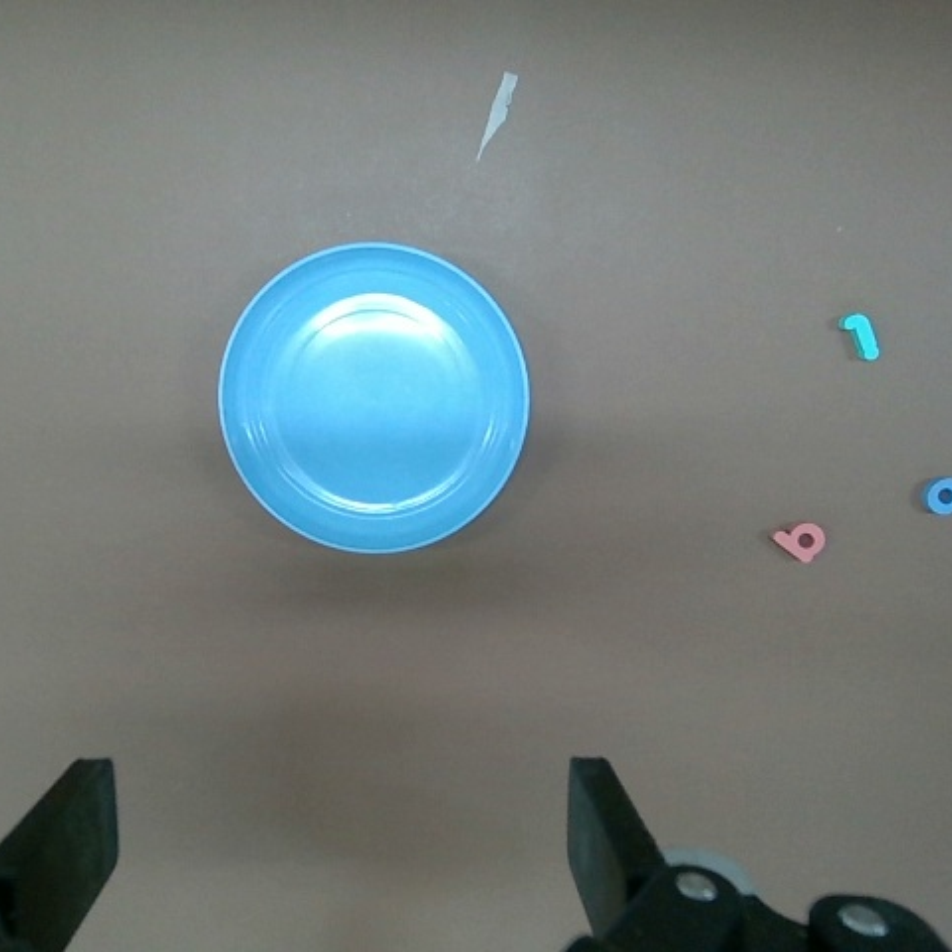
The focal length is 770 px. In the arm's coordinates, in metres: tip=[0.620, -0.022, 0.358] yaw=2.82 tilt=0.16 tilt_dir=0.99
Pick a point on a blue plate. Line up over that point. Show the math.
Blue plate: pixel (375, 375)
Spot straight below the gripper: (398, 448)
Offset right in the picture ~ -0.014 m
Offset up in the picture ~ 0.049 m
Picture right, in the arm's axes = (cos(yaw), sin(yaw)) = (cos(2.82), sin(2.82)) = (-0.949, 0.316)
Picture up, in the arm's axes = (-sin(yaw), cos(yaw)) = (-0.316, -0.949)
Move = offset right * picture right + offset up * picture up = -0.014 * (-0.949, 0.316) + 0.049 * (-0.316, -0.949) = (-0.002, -0.051) m
Goal = tip + move = (0.620, -0.022) + (-0.002, -0.051) = (0.618, -0.073) m
Distance to move = sqrt((-0.002)**2 + (-0.051)**2) = 0.051 m
Lined up before the move (within 0.02 m)? 0.051 >= 0.02, so no
